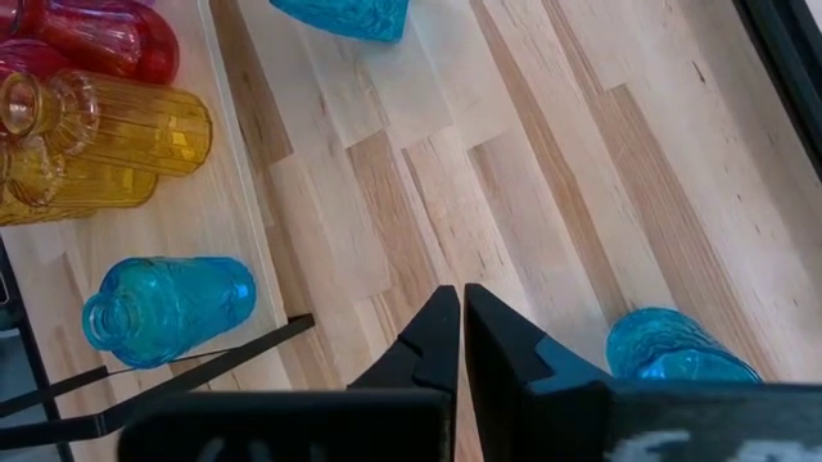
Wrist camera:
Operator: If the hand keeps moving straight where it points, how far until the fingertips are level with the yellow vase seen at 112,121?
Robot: Around 16.9 centimeters
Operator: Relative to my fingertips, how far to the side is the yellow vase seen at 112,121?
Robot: Left: 20.2 centimeters
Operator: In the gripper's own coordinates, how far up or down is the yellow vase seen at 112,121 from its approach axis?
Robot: Up: 3.0 centimeters
